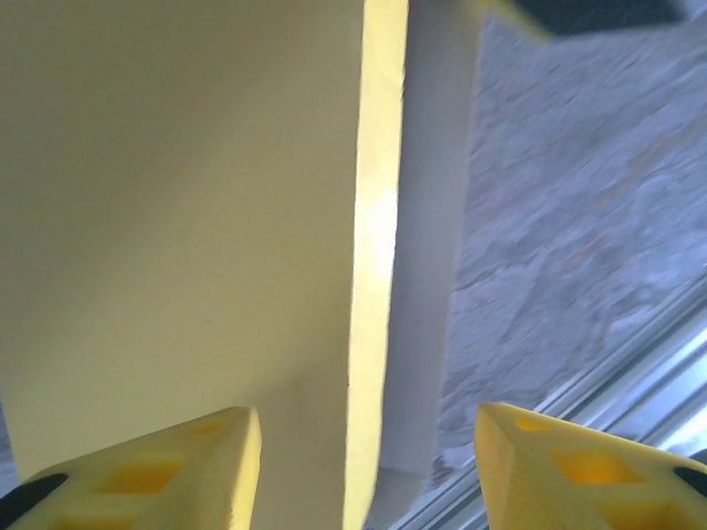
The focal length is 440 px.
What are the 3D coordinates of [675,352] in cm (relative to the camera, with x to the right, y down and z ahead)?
(19.8, 5.5, 26.9)

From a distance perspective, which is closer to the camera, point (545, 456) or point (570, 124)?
point (545, 456)

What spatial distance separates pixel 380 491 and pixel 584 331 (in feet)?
0.487

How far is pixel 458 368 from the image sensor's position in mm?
234

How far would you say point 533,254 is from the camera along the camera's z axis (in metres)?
0.224

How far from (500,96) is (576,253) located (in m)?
0.093

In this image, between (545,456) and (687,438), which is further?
(687,438)

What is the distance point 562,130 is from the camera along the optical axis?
8.17 inches

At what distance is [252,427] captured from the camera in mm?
88

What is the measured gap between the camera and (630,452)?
6.7 centimetres

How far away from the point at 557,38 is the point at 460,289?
0.412ft

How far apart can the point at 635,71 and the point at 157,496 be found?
0.253 m

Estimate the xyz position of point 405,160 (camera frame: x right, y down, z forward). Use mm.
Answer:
(21, -47, 195)

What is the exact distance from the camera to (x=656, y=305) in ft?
0.829

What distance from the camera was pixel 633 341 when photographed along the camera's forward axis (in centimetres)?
25.7

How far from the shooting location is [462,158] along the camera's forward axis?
20.0cm

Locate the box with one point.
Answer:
[166, 221]

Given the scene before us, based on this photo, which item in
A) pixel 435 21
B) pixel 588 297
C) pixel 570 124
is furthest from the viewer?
pixel 588 297
